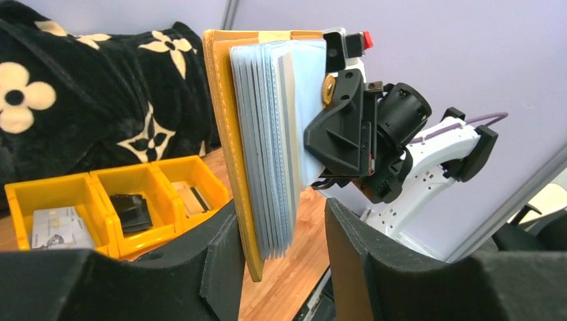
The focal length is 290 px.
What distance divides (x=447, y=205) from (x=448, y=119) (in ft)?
1.458

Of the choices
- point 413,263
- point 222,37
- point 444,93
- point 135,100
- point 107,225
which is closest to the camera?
point 413,263

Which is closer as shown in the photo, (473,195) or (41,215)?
(41,215)

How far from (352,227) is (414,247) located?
2.966ft

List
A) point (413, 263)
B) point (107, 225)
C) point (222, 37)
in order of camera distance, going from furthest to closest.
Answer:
point (107, 225) > point (222, 37) > point (413, 263)

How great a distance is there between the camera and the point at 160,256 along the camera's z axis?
0.229ft

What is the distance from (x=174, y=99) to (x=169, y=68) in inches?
3.11

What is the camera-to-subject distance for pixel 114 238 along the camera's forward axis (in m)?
0.495

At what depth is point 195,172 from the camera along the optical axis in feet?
2.403

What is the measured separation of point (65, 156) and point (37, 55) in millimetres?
175

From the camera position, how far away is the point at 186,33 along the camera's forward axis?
818 mm

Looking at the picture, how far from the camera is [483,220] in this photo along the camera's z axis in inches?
31.42

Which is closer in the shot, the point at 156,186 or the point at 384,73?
the point at 156,186

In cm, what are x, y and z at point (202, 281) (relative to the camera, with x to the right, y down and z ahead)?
(-2.0, 2.8, 6.8)

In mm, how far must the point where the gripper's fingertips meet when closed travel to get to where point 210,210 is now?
585

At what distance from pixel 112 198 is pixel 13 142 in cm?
19.3

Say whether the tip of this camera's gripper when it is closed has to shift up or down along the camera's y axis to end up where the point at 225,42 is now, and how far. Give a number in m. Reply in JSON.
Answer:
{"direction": "up", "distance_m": 0.057}

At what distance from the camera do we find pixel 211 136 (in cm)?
82.9

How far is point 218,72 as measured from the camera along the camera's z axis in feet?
0.288

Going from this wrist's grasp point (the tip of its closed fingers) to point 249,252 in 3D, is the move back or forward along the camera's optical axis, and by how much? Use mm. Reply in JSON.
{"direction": "back", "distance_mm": 36}

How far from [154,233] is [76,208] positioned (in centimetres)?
16.7

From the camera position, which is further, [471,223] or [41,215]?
[471,223]

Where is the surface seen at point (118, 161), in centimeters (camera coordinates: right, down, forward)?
(-36.0, -0.4, 60.5)

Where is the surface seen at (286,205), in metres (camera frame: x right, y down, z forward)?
(-0.001, 0.016, 0.109)

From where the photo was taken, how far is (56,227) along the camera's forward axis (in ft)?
1.681

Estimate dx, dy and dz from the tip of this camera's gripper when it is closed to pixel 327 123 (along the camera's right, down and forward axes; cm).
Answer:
(3.1, -5.0, 7.6)

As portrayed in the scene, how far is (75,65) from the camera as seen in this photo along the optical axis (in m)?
0.526
